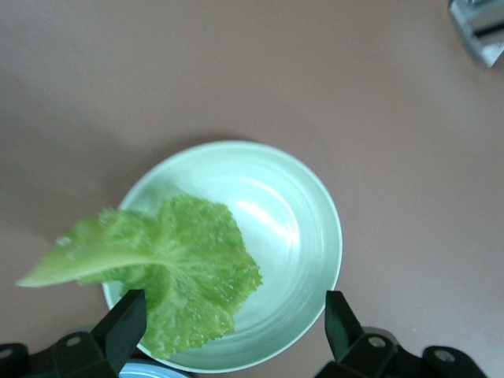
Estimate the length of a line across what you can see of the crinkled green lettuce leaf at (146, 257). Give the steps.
Real size ≈ 14.8 cm
Edge pixels: (78, 222), (240, 307)
Size in pixels = √((240 − 78)² + (307 − 222)²) = 183 px
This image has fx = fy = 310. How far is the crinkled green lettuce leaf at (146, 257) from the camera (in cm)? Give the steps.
Distance from the camera = focal length × real size / size in pixels = 310 × 14.8 / 183 = 25.1 cm
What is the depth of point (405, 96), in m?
0.297
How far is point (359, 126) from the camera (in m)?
0.289
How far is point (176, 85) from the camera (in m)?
0.238
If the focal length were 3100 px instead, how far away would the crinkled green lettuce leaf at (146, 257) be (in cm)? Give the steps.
Distance from the camera = focal length × real size / size in pixels = 3100 × 14.8 / 183 = 250.7 cm
